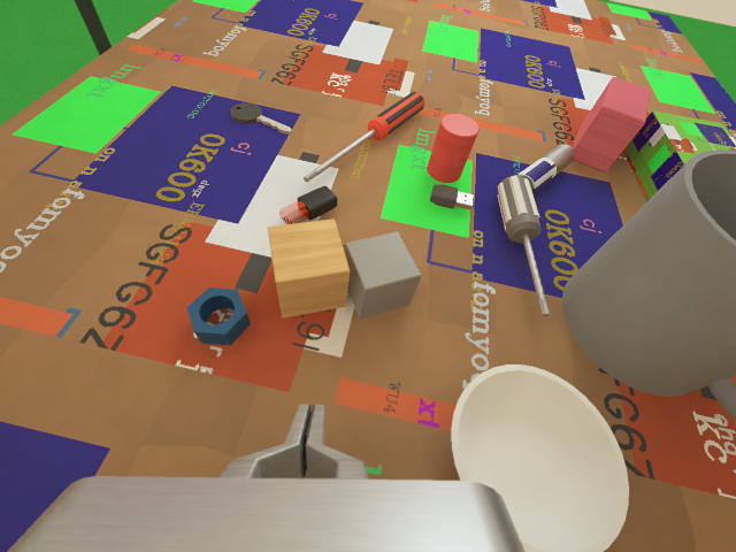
Q: Which one is less deep in the scene, the plug located at (x=309, y=206) or the nut located at (x=213, y=305)? Tell me briefly.
A: Closer: the nut
Q: Which one is less deep in the scene, the block located at (x=381, y=274) or the screwdriver located at (x=522, y=223)? Tell me briefly.
A: Closer: the block
Q: Which one is less deep in the scene, the mug located at (x=667, y=289) or the spot at (x=33, y=188)? Tell me briefly.
A: Closer: the mug located at (x=667, y=289)
